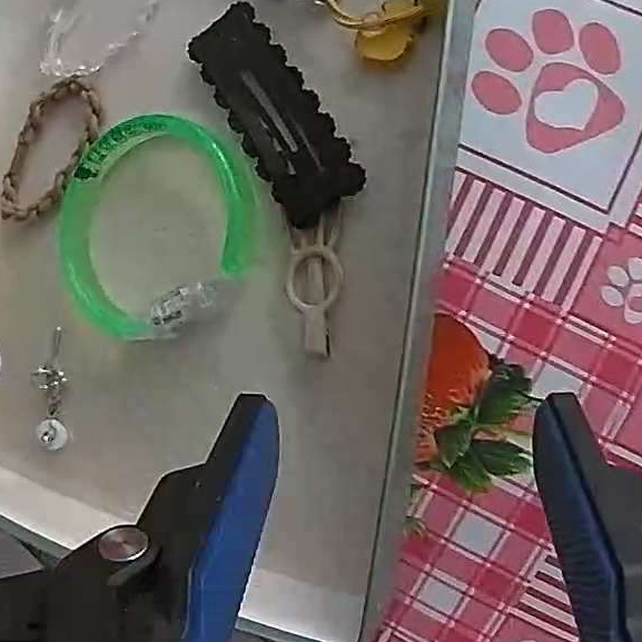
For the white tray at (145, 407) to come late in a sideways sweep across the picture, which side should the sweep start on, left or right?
right

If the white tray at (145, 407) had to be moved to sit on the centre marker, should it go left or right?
right

